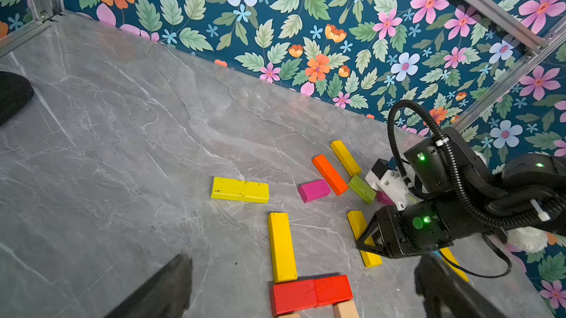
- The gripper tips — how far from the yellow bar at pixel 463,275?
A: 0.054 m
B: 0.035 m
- A
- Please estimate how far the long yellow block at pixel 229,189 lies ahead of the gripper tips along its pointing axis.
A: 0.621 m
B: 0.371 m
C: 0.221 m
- C
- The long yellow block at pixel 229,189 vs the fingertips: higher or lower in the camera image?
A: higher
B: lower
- A
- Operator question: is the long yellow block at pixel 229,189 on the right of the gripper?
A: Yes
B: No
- B
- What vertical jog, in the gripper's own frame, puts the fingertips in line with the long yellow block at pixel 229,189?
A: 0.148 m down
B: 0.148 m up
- A
